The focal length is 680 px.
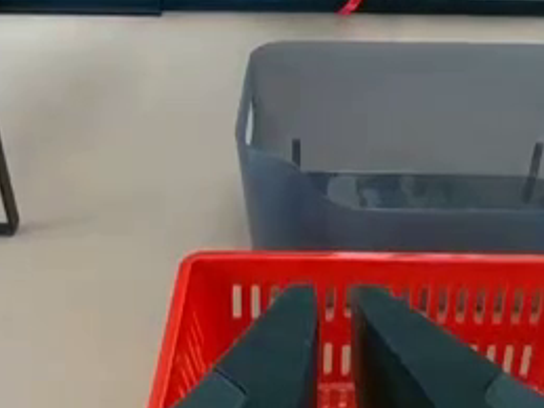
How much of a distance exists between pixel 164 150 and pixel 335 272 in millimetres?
243

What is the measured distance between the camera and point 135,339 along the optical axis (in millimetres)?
313

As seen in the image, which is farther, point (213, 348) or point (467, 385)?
point (213, 348)

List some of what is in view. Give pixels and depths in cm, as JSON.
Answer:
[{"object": "loose grey basket", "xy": [467, 156], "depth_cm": 42.1}]

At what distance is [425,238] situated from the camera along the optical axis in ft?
0.962

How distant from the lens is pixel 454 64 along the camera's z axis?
385 mm

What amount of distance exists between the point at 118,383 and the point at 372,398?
0.223 m

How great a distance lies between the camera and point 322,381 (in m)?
0.267

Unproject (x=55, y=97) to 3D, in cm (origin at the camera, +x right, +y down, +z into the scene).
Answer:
(-17.4, -8.5, 54.4)

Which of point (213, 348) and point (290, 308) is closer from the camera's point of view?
point (290, 308)

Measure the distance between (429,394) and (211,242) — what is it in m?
0.311

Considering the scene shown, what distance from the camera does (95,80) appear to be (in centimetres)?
56.9

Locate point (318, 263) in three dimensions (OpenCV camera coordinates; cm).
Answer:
(1.7, 2.2, 25.2)

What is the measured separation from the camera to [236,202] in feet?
1.345

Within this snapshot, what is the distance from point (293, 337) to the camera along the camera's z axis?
83mm

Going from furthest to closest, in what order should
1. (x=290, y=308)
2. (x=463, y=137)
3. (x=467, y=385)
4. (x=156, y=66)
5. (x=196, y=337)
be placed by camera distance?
(x=156, y=66) → (x=463, y=137) → (x=196, y=337) → (x=290, y=308) → (x=467, y=385)

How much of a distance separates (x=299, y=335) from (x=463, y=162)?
1.185 feet

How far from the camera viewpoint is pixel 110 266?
358 millimetres
